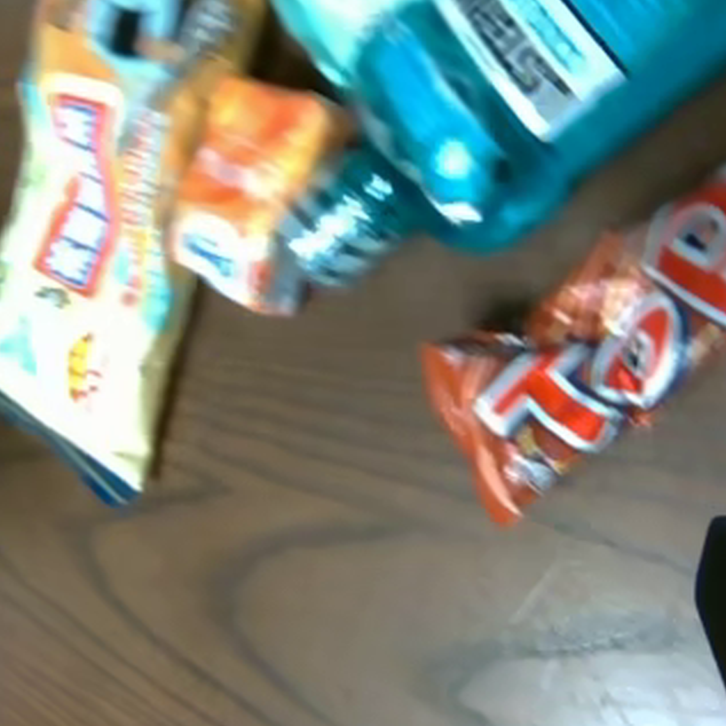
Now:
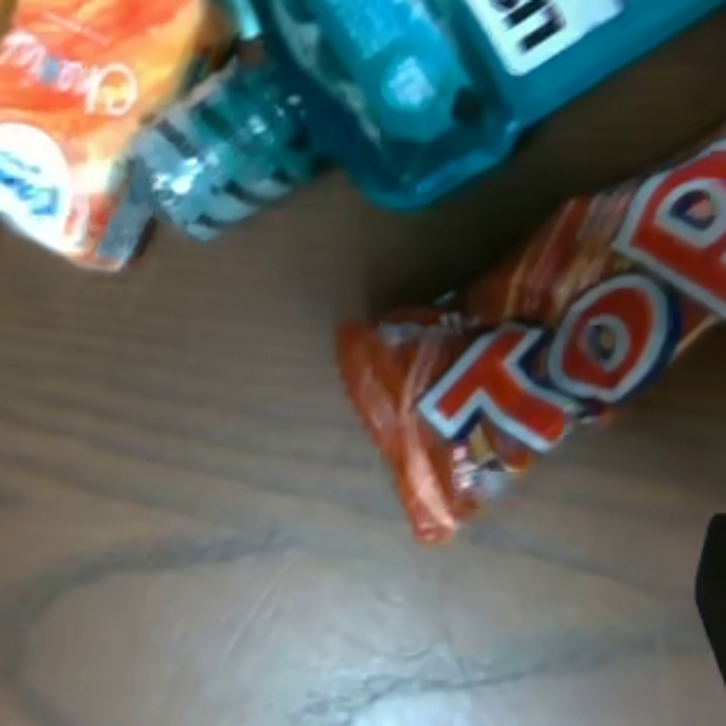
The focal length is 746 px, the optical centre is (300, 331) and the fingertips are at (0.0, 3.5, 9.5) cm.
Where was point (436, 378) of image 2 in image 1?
[484, 387]
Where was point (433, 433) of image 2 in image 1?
[490, 433]
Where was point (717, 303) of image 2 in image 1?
[721, 315]
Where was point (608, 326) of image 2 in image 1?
[638, 340]
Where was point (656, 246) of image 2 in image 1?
[669, 269]
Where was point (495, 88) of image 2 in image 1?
[528, 154]
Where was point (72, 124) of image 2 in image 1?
[237, 210]
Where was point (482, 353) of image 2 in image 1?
[529, 366]
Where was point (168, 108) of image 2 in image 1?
[297, 193]
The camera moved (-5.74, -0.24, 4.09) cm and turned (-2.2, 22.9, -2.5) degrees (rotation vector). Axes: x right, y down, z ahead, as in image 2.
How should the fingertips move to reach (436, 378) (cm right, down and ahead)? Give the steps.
Same point in image 1: (484, 387)
Lens distortion: small
Without the rotation = (484, 387) rotated by (2.2, -22.9, 2.5) degrees = (179, 359)
Shift in x = 179 − 436 = -257 px
Pixels from centre = 179 − 300 = -121 px
Depth = (focal length × move right − pixels from centre × move ahead) ÷ shift = (746 × (-5.74) − (-121) × 4.09) ÷ (-257) = (-4282.04 − (-494.89)) ÷ (-257) = -3787.15 ÷ (-257) = 14.7 cm
Right of the camera = (x − centre x) × depth ÷ focal length = (436 − 300) × 14.7 ÷ 746 = 2.7 cm
Down from the camera = (y − centre y) × depth ÷ focal length = (378 − 331) × 14.7 ÷ 746 = 0.9 cm
From the fingertips = (right, down, depth) − fingertips = (2.7, 0.9, 14.7) − (0.0, 3.5, 9.5) = (2.7, -2.6, 5.2) cm
Would the fingertips close on that exact spot? no
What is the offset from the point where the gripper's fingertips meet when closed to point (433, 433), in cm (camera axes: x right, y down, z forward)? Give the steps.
Same point in image 1: (490, 433)
Lens distortion: small
Without the rotation = (490, 433) rotated by (2.2, -22.9, 2.5) degrees = (183, 403)
Shift in x = 183 − 433 = -250 px
Pixels from centre = 183 − 300 = -117 px
Depth = (focal length × move right − pixels from centre × move ahead) ÷ shift = (746 × (-5.74) − (-117) × 4.09) ÷ (-250) = (-4282.04 − (-478.53)) ÷ (-250) = -3803.51 ÷ (-250) = 15.2 cm
Right of the camera = (x − centre x) × depth ÷ focal length = (433 − 300) × 15.2 ÷ 746 = 2.7 cm
Down from the camera = (y − centre y) × depth ÷ focal length = (433 − 331) × 15.2 ÷ 746 = 2.1 cm
From the fingertips = (right, down, depth) − fingertips = (2.7, 2.1, 15.2) − (0.0, 3.5, 9.5) = (2.7, -1.4, 5.7) cm
Would the fingertips close on that exact spot? no
